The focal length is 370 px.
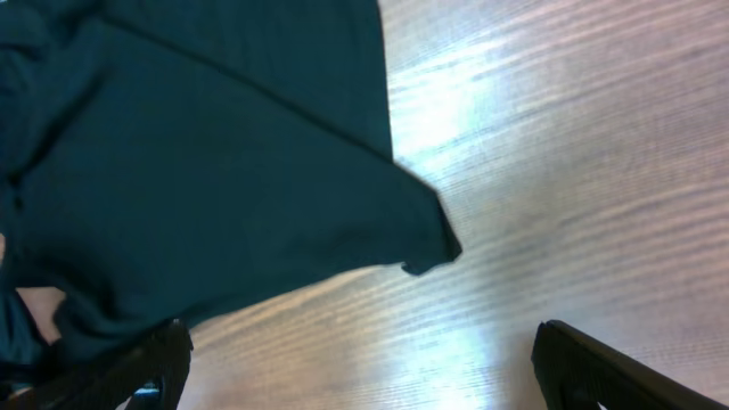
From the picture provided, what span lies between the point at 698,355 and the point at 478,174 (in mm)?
220

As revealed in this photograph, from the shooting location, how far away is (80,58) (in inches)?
15.80

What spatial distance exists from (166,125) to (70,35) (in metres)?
0.148

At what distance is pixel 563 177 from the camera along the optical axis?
0.298 meters

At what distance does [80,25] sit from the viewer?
0.396 metres

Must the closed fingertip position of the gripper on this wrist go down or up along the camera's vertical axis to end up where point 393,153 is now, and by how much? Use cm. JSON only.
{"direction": "up", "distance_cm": 8.0}

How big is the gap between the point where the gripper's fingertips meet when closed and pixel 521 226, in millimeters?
257

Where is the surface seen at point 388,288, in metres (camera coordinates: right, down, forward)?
(0.027, 0.082, 0.355)

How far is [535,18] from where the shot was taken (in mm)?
289

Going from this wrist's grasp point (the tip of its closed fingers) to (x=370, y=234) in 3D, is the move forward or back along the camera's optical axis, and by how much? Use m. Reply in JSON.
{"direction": "forward", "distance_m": 0.254}

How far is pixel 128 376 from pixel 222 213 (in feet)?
1.116

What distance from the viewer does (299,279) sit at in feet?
1.245

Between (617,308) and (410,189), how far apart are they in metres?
0.195

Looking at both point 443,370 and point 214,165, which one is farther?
point 214,165

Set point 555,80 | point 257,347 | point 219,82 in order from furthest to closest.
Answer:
point 257,347, point 219,82, point 555,80

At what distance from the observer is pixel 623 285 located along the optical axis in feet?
0.970

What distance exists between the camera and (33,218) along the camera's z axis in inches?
18.22

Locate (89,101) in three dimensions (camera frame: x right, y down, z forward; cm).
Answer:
(-30.9, -11.6, 41.6)

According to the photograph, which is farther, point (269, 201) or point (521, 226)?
point (269, 201)

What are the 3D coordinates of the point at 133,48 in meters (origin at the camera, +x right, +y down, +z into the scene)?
(-0.241, -0.165, 0.389)

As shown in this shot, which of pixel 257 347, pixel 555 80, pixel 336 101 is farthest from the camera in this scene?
pixel 257 347

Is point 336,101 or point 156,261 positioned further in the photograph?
point 156,261

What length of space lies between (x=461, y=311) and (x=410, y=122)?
17.8 centimetres

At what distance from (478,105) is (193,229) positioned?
32.1cm

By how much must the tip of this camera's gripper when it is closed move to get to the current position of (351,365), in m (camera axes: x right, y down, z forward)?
(-0.010, 0.131, 0.282)

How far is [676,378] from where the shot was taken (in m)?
0.294

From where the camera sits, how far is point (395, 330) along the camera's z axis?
1.175 feet
